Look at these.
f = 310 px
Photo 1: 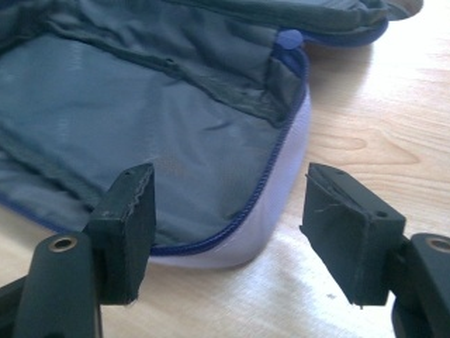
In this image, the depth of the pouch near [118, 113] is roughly 17.4cm.
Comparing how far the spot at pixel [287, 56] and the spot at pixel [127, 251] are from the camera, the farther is the spot at pixel [287, 56].
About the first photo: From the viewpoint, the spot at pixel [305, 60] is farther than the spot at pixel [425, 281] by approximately 8.4cm.
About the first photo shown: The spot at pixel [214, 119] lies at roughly 17.0cm from the camera.
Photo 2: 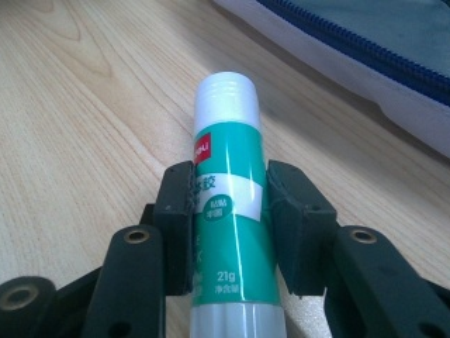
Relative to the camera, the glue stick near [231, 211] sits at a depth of 8.0cm.
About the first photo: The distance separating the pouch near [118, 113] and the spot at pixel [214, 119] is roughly 5.6cm.
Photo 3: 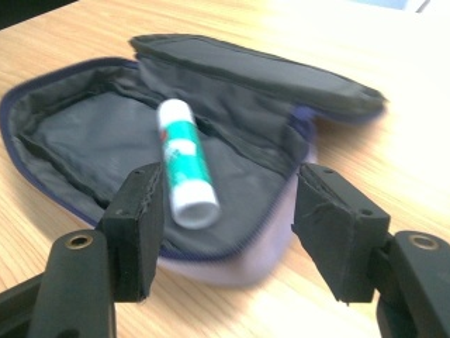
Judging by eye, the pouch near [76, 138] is 22.4cm from the camera.
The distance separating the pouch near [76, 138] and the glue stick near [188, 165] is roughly 10.5cm.
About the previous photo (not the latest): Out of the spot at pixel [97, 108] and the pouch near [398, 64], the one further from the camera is the spot at pixel [97, 108].
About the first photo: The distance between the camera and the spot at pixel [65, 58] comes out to 19.5cm.
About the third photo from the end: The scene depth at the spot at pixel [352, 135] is 16.7cm.
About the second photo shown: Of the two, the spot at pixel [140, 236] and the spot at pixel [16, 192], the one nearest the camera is the spot at pixel [140, 236].
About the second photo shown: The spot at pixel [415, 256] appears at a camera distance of 10.6cm.
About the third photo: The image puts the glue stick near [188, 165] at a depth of 17.6cm.
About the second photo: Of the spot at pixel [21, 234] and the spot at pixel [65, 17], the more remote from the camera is the spot at pixel [65, 17].
